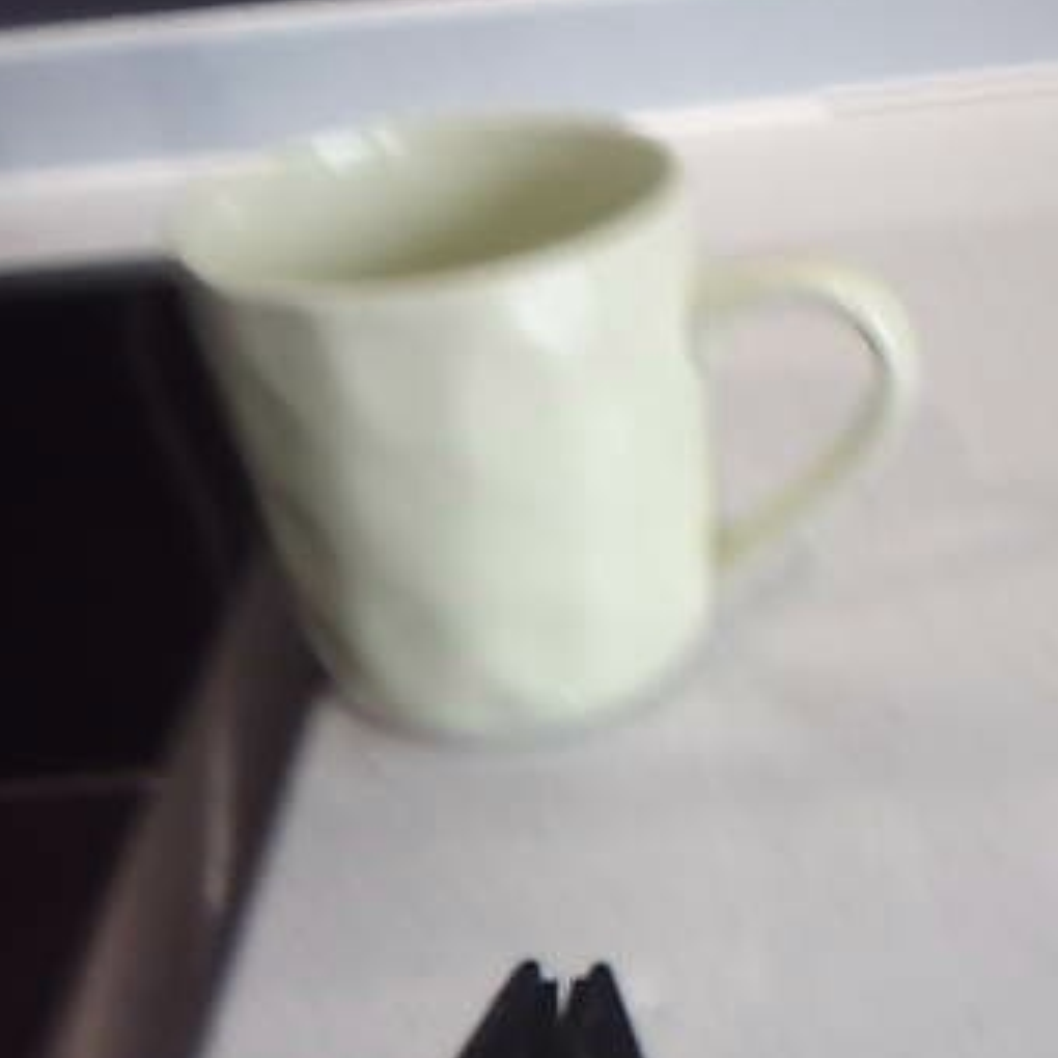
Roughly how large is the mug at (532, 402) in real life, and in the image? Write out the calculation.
Real size ≈ 11.4 cm
Edges: (259, 496), (877, 284)
Apparent size = √((877 - 259)² + (496 - 284)²) = 653 px
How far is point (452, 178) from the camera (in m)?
0.282
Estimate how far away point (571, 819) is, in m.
0.245
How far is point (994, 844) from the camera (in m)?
0.231
